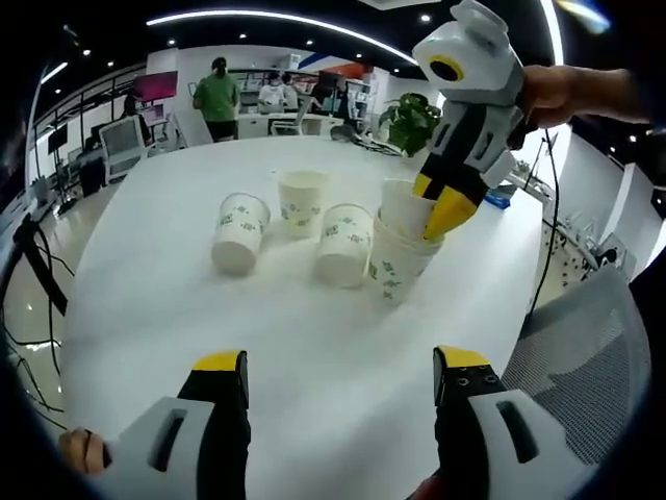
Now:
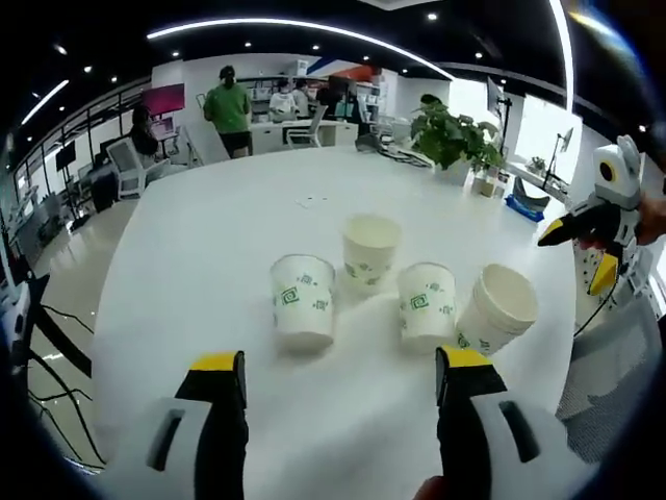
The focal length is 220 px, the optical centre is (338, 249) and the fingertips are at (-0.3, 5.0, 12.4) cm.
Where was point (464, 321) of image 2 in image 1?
[374, 252]
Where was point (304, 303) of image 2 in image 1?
[235, 224]
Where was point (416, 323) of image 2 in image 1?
[325, 247]
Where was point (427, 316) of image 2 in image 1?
[335, 241]
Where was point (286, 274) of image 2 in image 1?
[228, 207]
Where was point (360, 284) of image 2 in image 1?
[291, 226]
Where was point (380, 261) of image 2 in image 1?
[306, 203]
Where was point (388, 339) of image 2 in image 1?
[307, 269]
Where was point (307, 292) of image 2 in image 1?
[239, 217]
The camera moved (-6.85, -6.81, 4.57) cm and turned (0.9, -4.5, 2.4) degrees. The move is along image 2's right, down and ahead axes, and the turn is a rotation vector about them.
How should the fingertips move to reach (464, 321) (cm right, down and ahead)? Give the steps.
Match in image 1: (374, 252)
Lens distortion: too large to triangulate
Depth by eye ≈ 17.8 cm
Right of the camera ≈ 12.1 cm
Down from the camera ≈ 6.9 cm
Offset = (right, down, depth) - fingertips = (12.1, 6.9, 17.8) - (-0.3, 5.0, 12.4) = (12.4, 1.9, 5.4) cm
Between the fingers? no
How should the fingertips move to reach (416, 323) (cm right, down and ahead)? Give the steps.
Match in image 1: (325, 247)
Lens distortion: too large to triangulate
Depth by eye ≈ 18.7 cm
Right of the camera ≈ 7.2 cm
Down from the camera ≈ 6.8 cm
Offset = (right, down, depth) - fingertips = (7.2, 6.8, 18.7) - (-0.3, 5.0, 12.4) = (7.5, 1.8, 6.3) cm
Between the fingers? no
